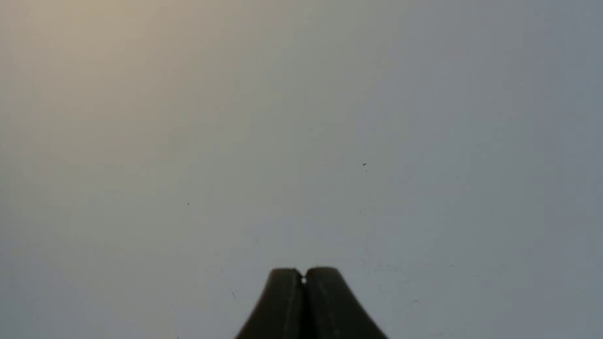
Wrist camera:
(1) From the camera, how far is the point at (595, 84)? Use millimeters.
Solution: 351
(2) how far away is the point at (469, 192) from the camera in this shot
Use millimeters.
Solution: 381
(3) So how far away from us is the point at (363, 51) in this picture? Use millimeters.
Solution: 395
(4) what depth is the point at (395, 326) at
Use millimeters.
Solution: 414
(5) Estimate the distance between the camera and the point at (109, 71). Use millimeters.
Solution: 469
(6) How far apart are the point at (363, 51) and the point at (152, 256) in real space, point to point? Use millimeters.
Solution: 232
